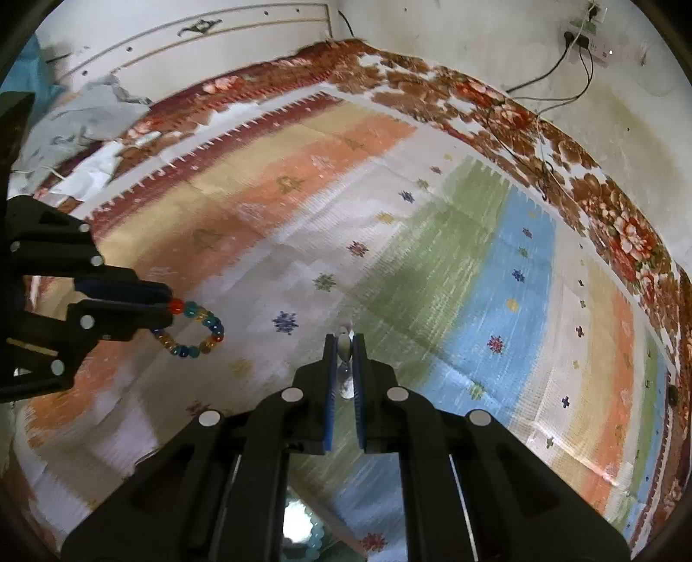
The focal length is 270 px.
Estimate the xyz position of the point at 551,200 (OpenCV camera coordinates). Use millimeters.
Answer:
(455, -175, 440)

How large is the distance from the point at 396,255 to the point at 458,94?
69.1cm

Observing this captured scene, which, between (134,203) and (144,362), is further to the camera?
(134,203)

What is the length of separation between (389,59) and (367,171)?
0.661 meters

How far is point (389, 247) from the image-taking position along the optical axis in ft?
0.985

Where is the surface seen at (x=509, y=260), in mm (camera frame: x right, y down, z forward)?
(228, -27, 320)

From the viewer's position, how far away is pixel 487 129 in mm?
543

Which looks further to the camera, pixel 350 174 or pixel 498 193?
pixel 498 193

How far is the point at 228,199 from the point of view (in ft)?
1.016

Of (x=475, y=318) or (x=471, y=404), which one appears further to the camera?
(x=475, y=318)

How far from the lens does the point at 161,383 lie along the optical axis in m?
0.184

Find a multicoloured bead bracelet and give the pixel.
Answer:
(197, 330)

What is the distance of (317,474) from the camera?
0.175 metres

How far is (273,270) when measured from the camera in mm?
266

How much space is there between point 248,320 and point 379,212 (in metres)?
0.204

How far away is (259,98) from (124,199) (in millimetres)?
381

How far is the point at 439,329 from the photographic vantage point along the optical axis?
256 mm

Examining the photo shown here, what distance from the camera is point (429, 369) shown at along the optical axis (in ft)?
0.763
